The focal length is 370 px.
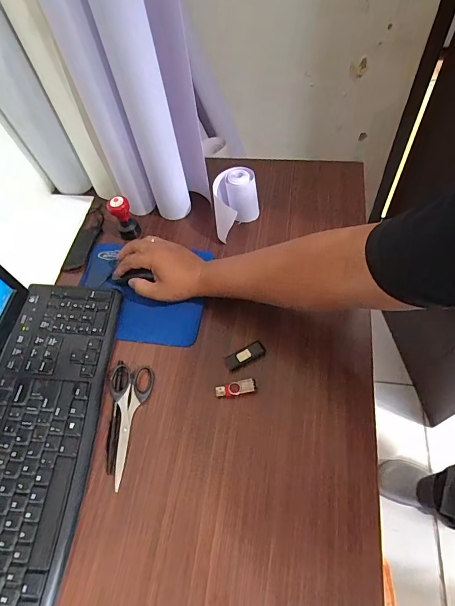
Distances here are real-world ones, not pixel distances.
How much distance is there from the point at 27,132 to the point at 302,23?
50.8 centimetres

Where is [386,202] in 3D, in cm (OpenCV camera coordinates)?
(50.2, -31.9, 118.8)

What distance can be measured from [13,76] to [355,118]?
86.5cm

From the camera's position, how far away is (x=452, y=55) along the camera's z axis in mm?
833

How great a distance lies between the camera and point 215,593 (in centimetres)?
39.5

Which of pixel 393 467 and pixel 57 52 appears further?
pixel 393 467

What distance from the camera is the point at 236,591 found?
0.394 metres

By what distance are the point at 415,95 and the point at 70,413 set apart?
0.991m

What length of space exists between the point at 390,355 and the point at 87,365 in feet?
3.364

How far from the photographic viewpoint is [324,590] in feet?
1.288

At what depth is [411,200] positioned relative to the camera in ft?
3.909

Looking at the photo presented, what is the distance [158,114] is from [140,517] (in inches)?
21.15

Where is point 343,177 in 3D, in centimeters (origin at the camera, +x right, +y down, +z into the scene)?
(22.4, -24.3, 72.4)

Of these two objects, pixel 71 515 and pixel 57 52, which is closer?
pixel 71 515

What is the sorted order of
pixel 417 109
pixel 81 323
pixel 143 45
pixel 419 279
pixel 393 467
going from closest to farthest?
pixel 419 279 < pixel 143 45 < pixel 81 323 < pixel 417 109 < pixel 393 467

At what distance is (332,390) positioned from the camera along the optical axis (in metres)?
0.510

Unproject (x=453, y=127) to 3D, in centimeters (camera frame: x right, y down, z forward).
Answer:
(61.5, -48.0, 102.3)

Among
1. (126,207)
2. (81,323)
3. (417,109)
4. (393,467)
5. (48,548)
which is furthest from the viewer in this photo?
(393,467)

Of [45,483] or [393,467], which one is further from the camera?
[393,467]

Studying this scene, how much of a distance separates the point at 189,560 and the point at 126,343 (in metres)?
0.286

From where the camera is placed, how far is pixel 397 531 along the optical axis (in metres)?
1.025

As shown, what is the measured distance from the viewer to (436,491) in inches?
38.71

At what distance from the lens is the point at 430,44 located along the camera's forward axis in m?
0.786
